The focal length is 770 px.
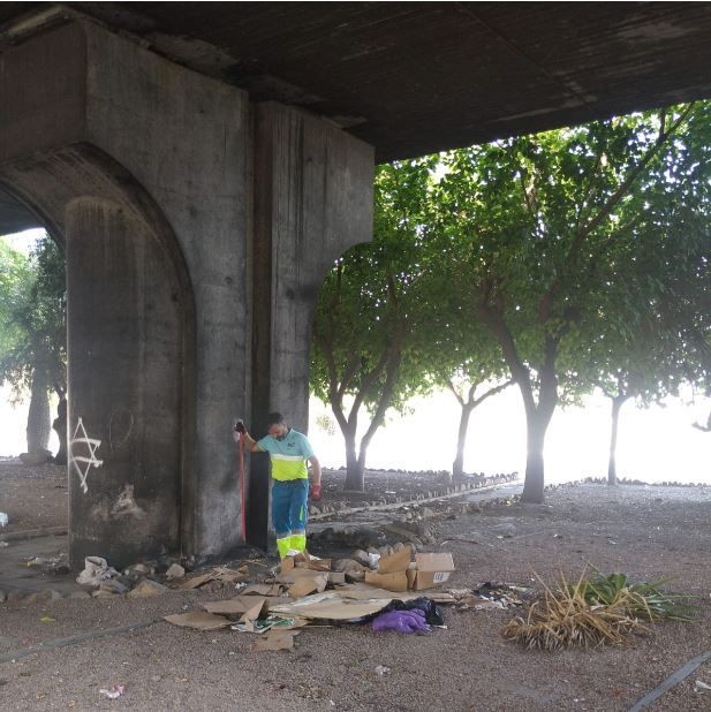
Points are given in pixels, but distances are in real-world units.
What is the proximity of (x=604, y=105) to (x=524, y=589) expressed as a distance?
6.35 meters

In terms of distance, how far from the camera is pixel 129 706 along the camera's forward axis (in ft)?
16.1

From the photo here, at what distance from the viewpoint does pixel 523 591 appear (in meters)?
7.70

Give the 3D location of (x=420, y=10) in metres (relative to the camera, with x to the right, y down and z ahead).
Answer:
(0.62, -3.33, 7.45)

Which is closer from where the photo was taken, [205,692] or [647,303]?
[205,692]

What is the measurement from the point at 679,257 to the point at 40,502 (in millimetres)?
12692

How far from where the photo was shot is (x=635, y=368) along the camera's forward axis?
15.3 metres

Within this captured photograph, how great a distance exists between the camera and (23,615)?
7.11 metres

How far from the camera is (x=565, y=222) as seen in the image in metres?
14.1

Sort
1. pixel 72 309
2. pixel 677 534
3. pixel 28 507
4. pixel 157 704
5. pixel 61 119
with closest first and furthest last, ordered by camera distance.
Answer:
1. pixel 157 704
2. pixel 61 119
3. pixel 72 309
4. pixel 677 534
5. pixel 28 507

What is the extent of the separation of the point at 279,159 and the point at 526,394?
816 centimetres

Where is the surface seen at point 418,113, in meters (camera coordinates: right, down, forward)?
(0.85, -3.26, 10.35)

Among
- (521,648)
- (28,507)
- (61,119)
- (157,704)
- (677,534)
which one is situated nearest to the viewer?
(157,704)

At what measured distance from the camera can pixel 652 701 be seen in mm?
4887

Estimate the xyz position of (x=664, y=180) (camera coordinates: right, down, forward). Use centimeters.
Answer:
(556, -316, 1388)

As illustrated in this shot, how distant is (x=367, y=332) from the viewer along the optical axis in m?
18.1

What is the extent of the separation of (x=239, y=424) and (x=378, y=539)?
2.49m

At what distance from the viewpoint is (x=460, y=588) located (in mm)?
7934

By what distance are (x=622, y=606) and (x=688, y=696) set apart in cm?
152

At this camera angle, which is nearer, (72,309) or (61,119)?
(61,119)

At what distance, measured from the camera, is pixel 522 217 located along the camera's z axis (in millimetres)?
14883

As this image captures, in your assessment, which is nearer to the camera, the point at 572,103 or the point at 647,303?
the point at 572,103

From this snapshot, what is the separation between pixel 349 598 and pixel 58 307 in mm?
18423
